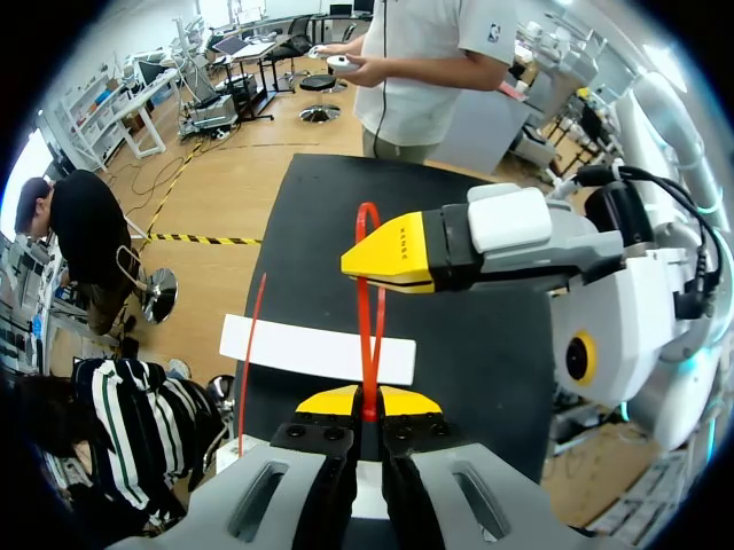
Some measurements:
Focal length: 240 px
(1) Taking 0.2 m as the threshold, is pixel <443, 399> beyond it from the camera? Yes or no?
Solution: yes
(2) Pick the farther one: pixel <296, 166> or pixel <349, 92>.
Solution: pixel <349, 92>
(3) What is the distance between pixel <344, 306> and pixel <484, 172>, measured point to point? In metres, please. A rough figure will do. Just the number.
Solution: 1.83
